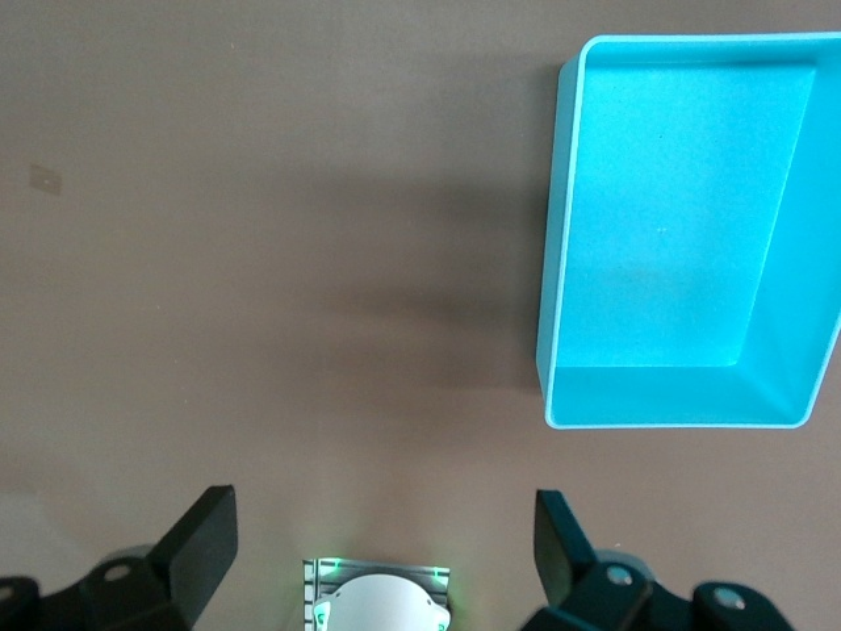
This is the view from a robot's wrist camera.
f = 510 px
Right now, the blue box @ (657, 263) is 436 millimetres from the gripper tips.
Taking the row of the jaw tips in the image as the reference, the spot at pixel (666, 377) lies above it.
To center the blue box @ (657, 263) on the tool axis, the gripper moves 248 millimetres to the right and 73 millimetres up.
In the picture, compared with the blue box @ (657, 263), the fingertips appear lower.
